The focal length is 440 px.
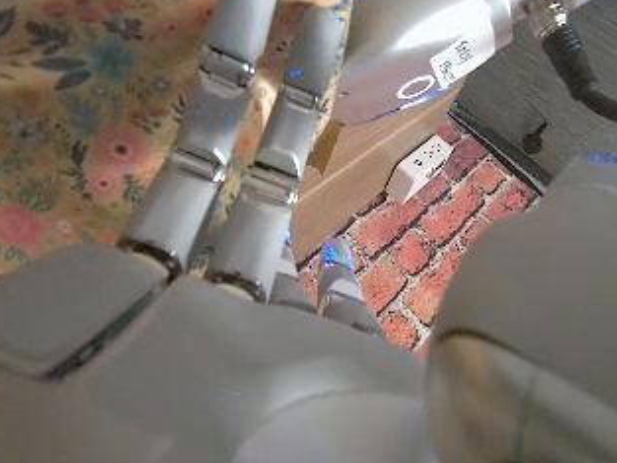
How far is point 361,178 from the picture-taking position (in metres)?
0.66

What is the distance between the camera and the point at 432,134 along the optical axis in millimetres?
813

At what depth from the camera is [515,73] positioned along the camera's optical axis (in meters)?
1.73

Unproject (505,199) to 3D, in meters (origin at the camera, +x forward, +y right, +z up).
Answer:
(0.908, 0.426, 0.064)

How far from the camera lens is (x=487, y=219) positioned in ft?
2.83

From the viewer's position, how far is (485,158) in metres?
0.97

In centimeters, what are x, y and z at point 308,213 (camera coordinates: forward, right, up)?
(58.3, 0.2, 2.4)

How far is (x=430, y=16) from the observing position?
0.18 m

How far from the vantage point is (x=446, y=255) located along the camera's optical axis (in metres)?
0.79

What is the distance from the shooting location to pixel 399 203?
0.80 meters

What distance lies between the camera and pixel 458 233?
825 mm
